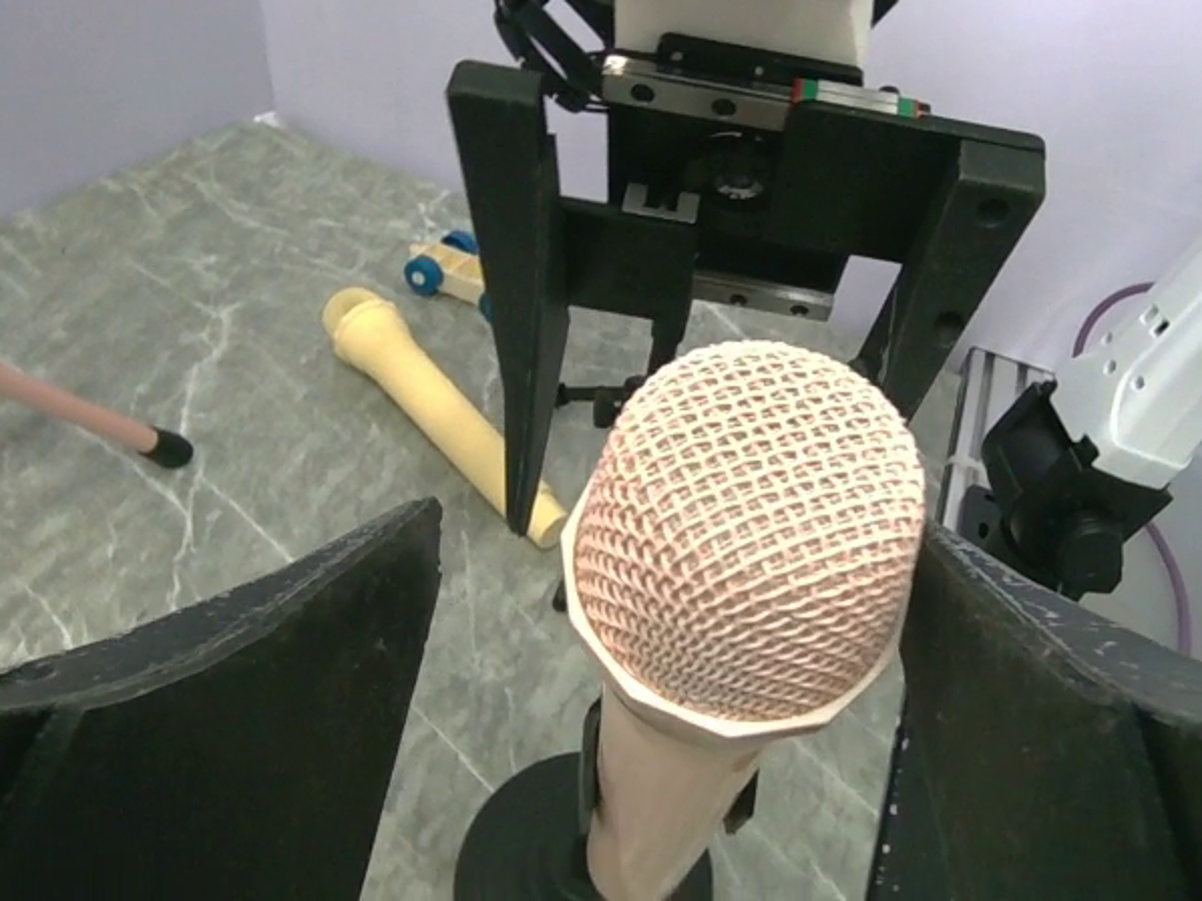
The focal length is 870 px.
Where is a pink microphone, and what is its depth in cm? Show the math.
Pixel: (740, 539)
Edge pixels: (572, 605), (855, 695)
Size in pixels = √((855 − 572)² + (695 − 605)²) = 297 px
Actual size ≈ 4.0 cm
Depth = focal length × actual size / size in pixels = 870 × 4.0 / 297 = 11.7 cm
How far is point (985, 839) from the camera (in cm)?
10.2
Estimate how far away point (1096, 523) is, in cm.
42.6
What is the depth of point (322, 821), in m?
0.104
